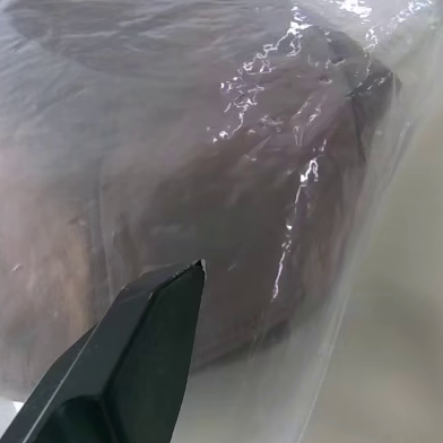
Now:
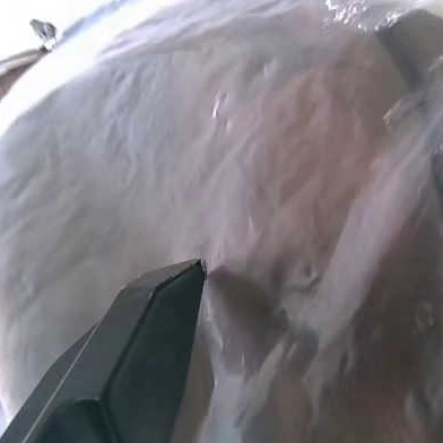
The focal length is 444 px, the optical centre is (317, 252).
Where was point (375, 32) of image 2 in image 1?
[321, 46]
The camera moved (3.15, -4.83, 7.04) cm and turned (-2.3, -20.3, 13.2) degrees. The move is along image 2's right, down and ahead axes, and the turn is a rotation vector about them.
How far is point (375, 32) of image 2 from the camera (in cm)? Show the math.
Match in image 1: (321, 46)
Lens distortion: small
Without the rotation = (321, 46) rotated by (2.3, 20.3, -13.2) degrees = (431, -1)
Shift in x = 431 - 375 = 56 px
Pixels from centre = 431 - 317 = 114 px
Depth = (focal length · move right - pixels from centre · move ahead) / shift = (444 · 3.15 - 114 · 7.04) / 56 = (1398.6 - 802.56) / 56 = 596.04 / 56 = 10.6 cm
